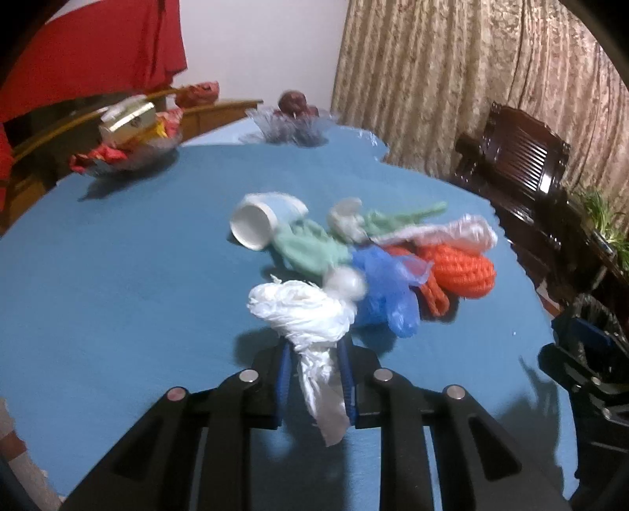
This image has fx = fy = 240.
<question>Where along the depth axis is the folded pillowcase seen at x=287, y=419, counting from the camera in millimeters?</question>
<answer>Not in view.</answer>
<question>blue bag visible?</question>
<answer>Yes.</answer>
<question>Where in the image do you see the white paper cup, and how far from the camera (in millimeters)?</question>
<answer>x=256, y=224, 245mm</answer>
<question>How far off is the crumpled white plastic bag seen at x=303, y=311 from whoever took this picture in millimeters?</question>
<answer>107</answer>
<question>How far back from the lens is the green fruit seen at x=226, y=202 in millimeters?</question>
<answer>No green fruit in this image.</answer>
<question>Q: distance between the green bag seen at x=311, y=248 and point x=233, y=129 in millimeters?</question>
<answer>781</answer>
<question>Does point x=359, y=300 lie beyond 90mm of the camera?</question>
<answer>Yes.</answer>
